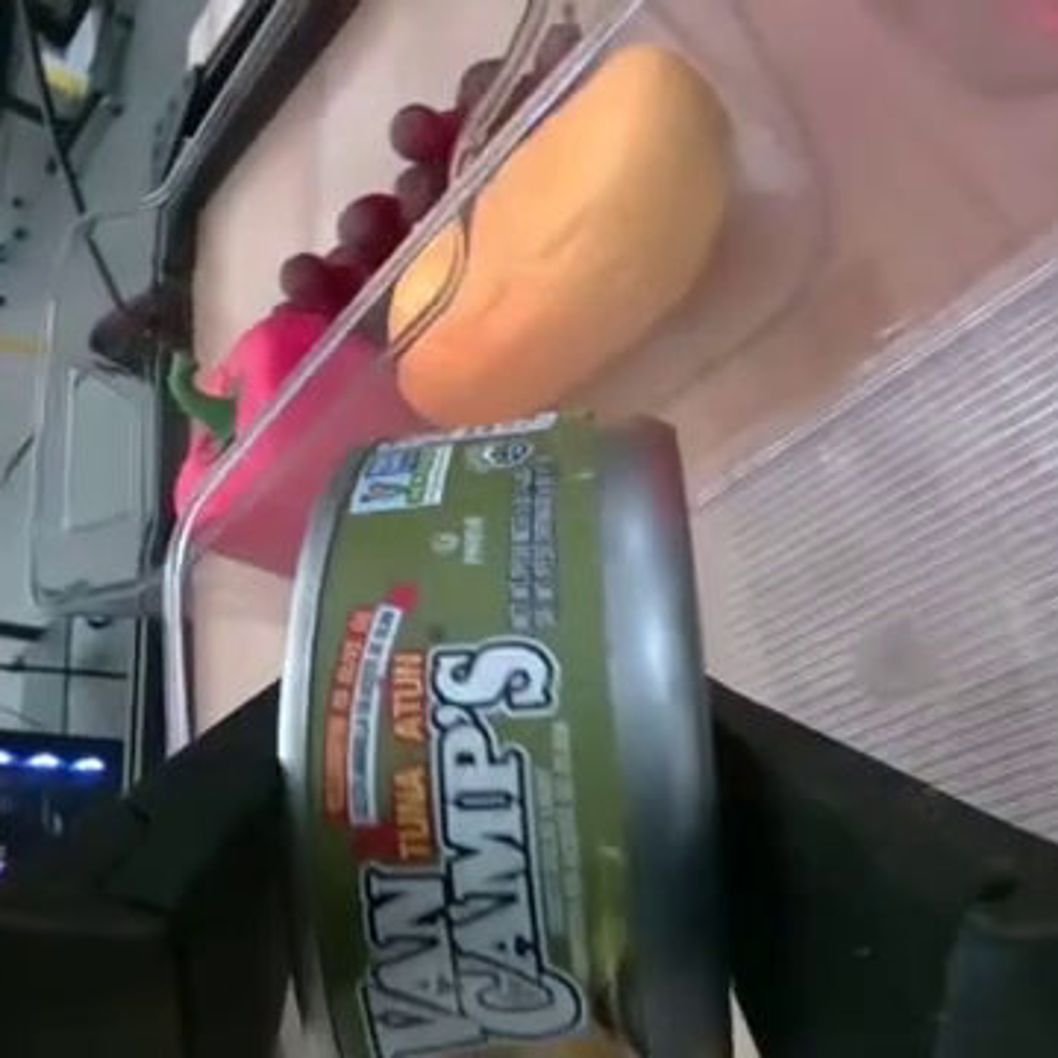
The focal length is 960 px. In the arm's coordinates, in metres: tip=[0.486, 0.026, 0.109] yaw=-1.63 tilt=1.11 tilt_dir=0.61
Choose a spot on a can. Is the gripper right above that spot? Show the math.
Can: pixel (495, 747)
Going straight down, the gripper lands at: (943, 803)
Offset right in the image ≈ 0.022 m, after correcting for the viewing angle (in raw pixels, the point is left of the landing spot)
Offset up in the image ≈ -0.012 m, after correcting for the viewing angle (in raw pixels, the point is above the landing spot)
Image right, in the arm's axes = (cos(yaw), sin(yaw)) = (cos(-1.63), sin(-1.63)) = (-0.059, -0.998)
Image up, in the arm's axes = (-sin(yaw), cos(yaw)) = (0.998, -0.059)
Move = offset right × image right + offset up × image up = 0.022 × (-0.059, -0.998) + (-0.012) × (0.998, -0.059) = (-0.013, -0.021) m
Target = tip + move = (0.486, 0.026) + (-0.013, -0.021) = (0.473, 0.005) m
Distance to move = √((-0.013)² + (-0.021)²) = 0.025 m
Lined up (within 0.02 m)? 0.025 ≥ 0.02, so no
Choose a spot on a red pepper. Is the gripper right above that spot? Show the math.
Red pepper: pixel (345, 412)
Going straight down, the gripper lands at: (943, 803)
Offset right in the image ≈ -0.106 m
Offset up in the image ≈ 0.111 m
Image right, in the arm's axes = (cos(yaw), sin(yaw)) = (cos(-1.63), sin(-1.63)) = (-0.059, -0.998)
Image up, in the arm's axes = (-sin(yaw), cos(yaw)) = (0.998, -0.059)
Move = offset right × image right + offset up × image up = -0.106 × (-0.059, -0.998) + 0.111 × (0.998, -0.059) = (0.117, 0.099) m
Target = tip + move = (0.486, 0.026) + (0.117, 0.099) = (0.603, 0.125) m
Distance to move = √(0.117² + 0.099²) = 0.153 m
Lined up (within 0.02 m)? 0.153 ≥ 0.02, so no
